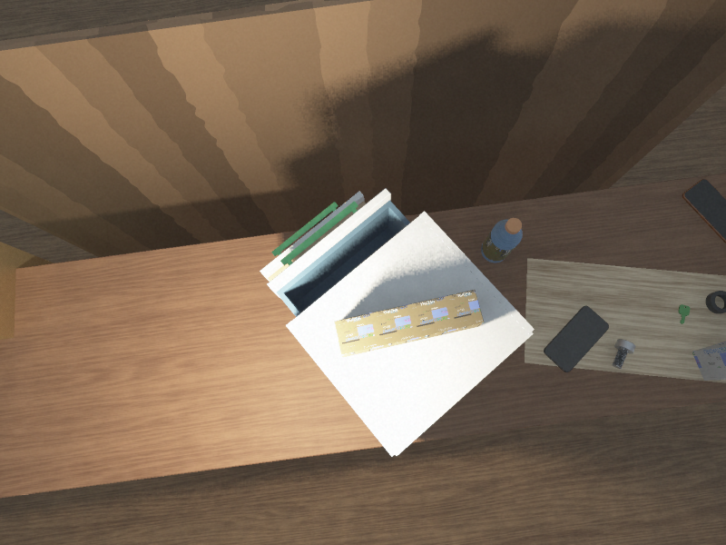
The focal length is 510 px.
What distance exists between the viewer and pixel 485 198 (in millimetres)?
1898

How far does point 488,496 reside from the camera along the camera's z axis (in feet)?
5.773

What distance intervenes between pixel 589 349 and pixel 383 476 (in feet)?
3.151

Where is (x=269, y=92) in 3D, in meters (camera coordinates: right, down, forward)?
(-0.197, -0.382, 1.086)

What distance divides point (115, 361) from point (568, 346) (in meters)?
1.004

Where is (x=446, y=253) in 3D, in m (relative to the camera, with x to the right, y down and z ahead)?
(0.121, -0.027, 0.738)

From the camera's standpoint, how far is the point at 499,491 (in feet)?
5.780

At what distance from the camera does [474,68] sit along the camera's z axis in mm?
1100

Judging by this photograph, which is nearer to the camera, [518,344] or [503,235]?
[518,344]

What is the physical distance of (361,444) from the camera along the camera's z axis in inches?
43.00

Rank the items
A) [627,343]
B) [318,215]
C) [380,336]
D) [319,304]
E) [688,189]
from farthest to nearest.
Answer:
[688,189], [627,343], [318,215], [319,304], [380,336]

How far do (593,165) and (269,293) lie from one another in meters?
1.206

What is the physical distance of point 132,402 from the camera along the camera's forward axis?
112.8cm

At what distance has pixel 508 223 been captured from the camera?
3.302 ft

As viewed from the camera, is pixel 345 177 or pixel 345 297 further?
pixel 345 177

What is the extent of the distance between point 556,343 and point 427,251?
536mm

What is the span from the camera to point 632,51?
1.114 meters

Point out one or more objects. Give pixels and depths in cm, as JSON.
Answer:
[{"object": "phone", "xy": [576, 339], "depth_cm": 112.0}, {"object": "box", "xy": [408, 323], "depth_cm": 67.7}, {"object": "bolt", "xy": [622, 351], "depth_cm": 109.3}]
